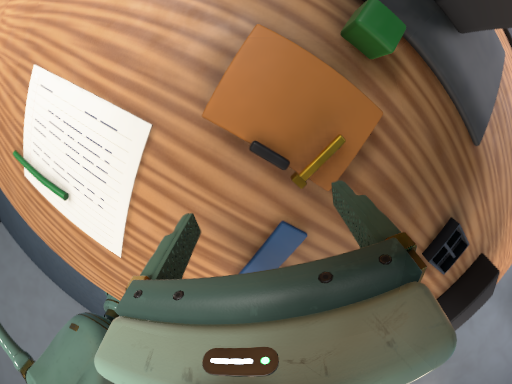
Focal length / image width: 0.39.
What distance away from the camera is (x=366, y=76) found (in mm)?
161

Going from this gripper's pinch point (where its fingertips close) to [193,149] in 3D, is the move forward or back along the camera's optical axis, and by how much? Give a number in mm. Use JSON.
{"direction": "forward", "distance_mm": 48}

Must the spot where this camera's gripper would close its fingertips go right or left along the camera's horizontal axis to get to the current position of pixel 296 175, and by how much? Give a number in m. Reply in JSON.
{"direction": "right", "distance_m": 0.027}

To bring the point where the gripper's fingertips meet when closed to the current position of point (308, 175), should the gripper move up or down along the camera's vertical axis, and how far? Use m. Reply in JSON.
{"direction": "up", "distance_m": 0.026}

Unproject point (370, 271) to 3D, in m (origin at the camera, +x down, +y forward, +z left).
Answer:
(0.024, 0.049, -0.035)

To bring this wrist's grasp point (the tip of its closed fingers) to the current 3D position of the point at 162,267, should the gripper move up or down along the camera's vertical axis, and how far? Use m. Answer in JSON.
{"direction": "down", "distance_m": 0.029}

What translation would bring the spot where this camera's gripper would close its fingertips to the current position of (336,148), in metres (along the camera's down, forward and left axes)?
(-0.047, -0.011, -0.057)

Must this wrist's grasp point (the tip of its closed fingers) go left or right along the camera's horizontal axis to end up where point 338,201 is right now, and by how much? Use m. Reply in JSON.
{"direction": "right", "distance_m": 0.052}

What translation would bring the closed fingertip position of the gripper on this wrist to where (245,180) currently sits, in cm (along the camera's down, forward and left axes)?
(-2.6, 6.1, 1.6)

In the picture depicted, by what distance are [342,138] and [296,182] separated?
51 millimetres

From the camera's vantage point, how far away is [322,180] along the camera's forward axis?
17.0 centimetres

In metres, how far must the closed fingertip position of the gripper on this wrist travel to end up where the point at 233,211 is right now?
0.08

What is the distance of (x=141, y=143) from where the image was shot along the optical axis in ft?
0.64

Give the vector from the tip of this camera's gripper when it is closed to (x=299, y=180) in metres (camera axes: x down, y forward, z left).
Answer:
(-0.022, 0.000, -0.029)

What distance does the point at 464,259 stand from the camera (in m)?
0.28

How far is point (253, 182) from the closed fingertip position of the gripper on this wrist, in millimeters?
67

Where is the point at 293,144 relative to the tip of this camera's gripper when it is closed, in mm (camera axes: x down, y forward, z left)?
(-52, 5, -26)

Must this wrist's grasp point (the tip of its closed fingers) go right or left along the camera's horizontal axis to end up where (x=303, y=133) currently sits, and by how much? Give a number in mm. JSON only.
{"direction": "right", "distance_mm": 34}
